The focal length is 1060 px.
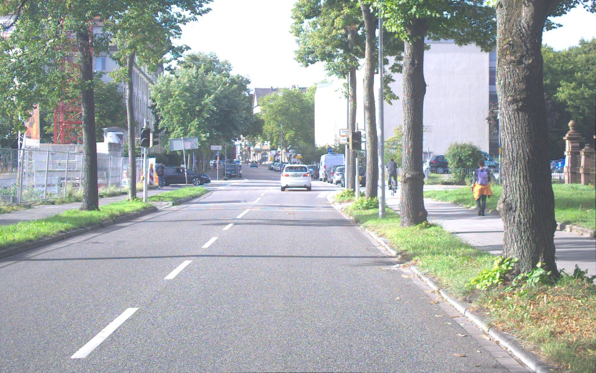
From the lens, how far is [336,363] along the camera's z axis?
8.26 meters

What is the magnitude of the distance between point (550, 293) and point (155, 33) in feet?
79.4

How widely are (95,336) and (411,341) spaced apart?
9.32 ft

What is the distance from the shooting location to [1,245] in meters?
18.7

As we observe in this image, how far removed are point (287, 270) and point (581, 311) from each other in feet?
21.9

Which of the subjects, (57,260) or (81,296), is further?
(57,260)

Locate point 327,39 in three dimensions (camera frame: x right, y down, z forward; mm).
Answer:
(1338, -5980, 44767)

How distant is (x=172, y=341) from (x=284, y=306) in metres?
2.69

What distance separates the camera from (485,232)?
75.8 ft

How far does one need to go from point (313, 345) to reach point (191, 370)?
61.0 inches

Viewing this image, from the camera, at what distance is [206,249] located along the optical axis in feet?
64.7

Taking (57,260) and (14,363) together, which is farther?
(57,260)

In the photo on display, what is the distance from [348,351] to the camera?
8720 mm

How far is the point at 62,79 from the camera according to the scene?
28637 mm

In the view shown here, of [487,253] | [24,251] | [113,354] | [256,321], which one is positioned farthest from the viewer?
[24,251]

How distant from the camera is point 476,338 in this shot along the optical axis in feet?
31.1

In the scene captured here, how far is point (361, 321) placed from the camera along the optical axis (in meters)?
10.6

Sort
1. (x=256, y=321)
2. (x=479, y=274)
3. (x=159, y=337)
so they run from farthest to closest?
1. (x=479, y=274)
2. (x=256, y=321)
3. (x=159, y=337)

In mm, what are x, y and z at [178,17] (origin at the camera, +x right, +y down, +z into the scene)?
(-3598, -5043, 32668)

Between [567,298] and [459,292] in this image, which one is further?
[459,292]

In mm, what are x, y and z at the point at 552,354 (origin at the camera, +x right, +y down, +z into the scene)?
(1960, 1304, 8127)

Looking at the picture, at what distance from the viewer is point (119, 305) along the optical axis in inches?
461

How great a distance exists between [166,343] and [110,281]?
5223 millimetres
